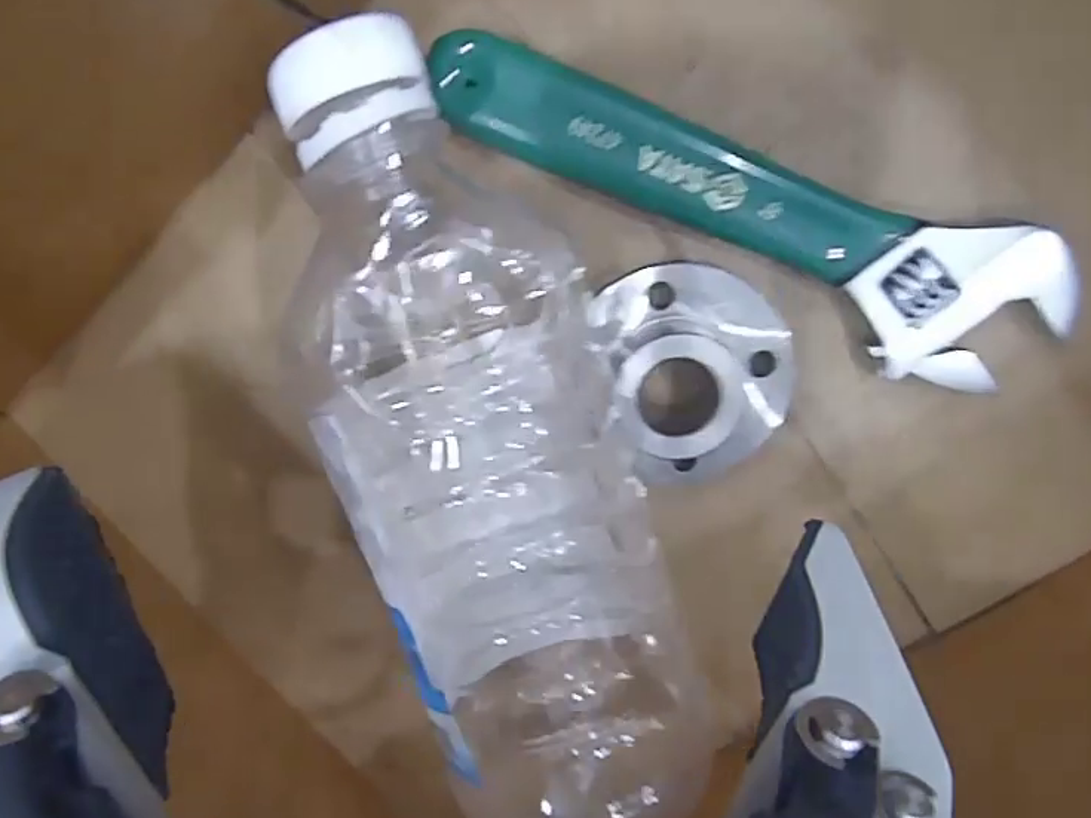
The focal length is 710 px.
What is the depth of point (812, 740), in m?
0.082
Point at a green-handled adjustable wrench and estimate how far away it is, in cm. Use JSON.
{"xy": [921, 281], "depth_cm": 15.8}
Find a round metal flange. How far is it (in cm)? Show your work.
Position in the image: (696, 346)
Endpoints: (670, 264), (733, 465)
Size in pixels = sqrt((733 - 670)**2 + (465 - 264)**2) = 211 px
Real size ~ 5.3 cm
Depth = focal length * real size / size in pixels = 710 * 5.3 / 211 = 17.8 cm
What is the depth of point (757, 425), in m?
0.176
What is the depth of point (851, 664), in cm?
9.3
